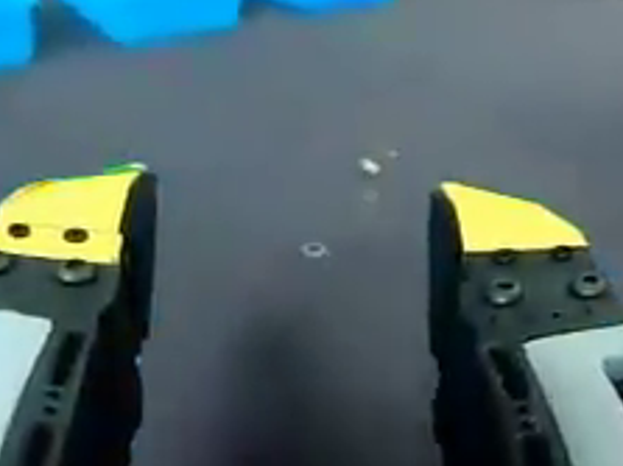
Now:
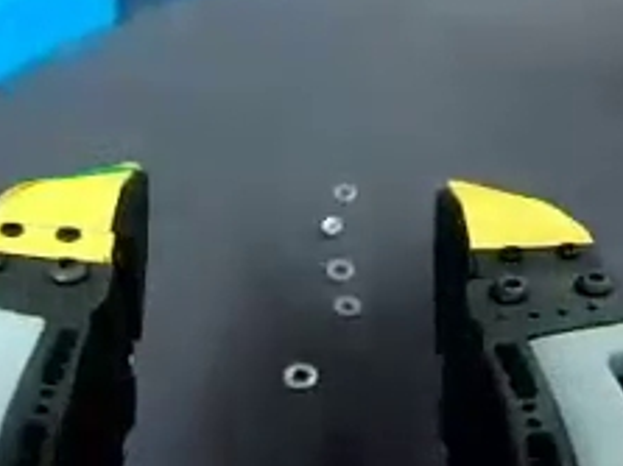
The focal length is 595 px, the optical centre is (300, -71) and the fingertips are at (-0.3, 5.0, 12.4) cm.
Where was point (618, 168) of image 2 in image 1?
out of view
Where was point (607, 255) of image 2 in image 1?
[602, 259]
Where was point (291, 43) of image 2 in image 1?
[380, 63]
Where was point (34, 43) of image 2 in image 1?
[165, 25]
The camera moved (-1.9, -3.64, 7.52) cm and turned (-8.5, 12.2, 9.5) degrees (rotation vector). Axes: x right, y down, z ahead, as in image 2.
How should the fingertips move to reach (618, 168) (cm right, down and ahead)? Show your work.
Same point in image 1: out of view, so can't triangulate
Depth ≈ 21.8 cm
Right of the camera ≈ 13.9 cm
Down from the camera ≈ 10.5 cm
Offset = (right, down, depth) − fingertips = (13.9, 10.5, 21.8) − (-0.3, 5.0, 12.4) = (14.2, 5.5, 9.4) cm
Is that point where the fingertips would close? no
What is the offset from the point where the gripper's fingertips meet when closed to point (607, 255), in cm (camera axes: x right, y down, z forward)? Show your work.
Same point in image 1: (602, 259)
Lens distortion: too large to triangulate
Depth ≈ 17.4 cm
Right of the camera ≈ 11.4 cm
Down from the camera ≈ 12.1 cm
Offset = (right, down, depth) − fingertips = (11.4, 12.1, 17.4) − (-0.3, 5.0, 12.4) = (11.7, 7.1, 5.0) cm
Is that point where the fingertips would close? no
